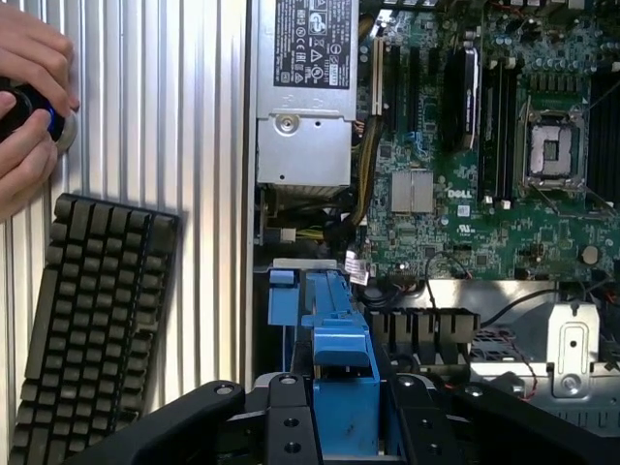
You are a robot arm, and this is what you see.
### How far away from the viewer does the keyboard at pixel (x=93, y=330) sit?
38.9 cm

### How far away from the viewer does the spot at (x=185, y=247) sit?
42.5 cm

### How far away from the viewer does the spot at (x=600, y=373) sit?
34.5 cm

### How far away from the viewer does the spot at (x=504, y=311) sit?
39.0 cm

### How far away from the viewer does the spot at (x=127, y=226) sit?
39.0 cm

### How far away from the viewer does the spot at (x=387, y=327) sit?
34.0 cm

